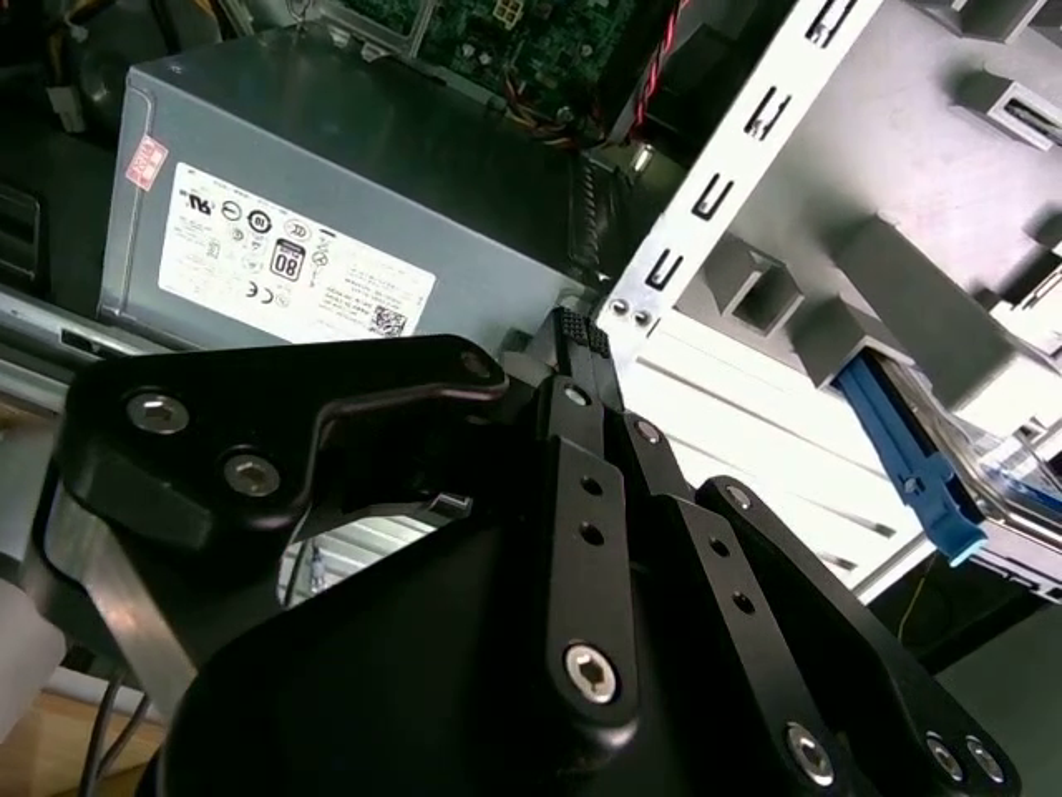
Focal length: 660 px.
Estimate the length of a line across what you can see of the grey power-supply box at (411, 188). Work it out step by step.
Physical size ≈ 17.1 cm
Endpoints: (114, 185), (597, 191)
Size in the image = √((597 - 114)² + (191 - 185)²) = 483 px
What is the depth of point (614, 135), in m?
0.17
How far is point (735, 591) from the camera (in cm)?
8.6
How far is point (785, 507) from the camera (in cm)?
44.7
